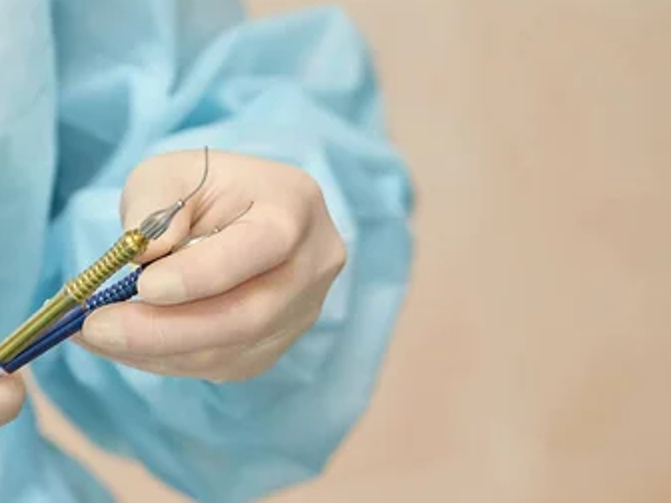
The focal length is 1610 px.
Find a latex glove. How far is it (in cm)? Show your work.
Location: (222, 270)
Endpoints: (136, 366), (304, 172)
Span in the image = sqrt((304 - 136)**2 + (366 - 172)**2) = 257 px
Real span ~ 8.6 cm
Depth = focal length * real span / span in the image = 1610 * 8.6 / 257 = 53.9 cm
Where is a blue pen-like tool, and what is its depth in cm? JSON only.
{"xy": [76, 316], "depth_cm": 48.6}
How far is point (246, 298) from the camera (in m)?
0.539
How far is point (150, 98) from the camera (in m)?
0.627
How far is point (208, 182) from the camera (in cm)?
55.8
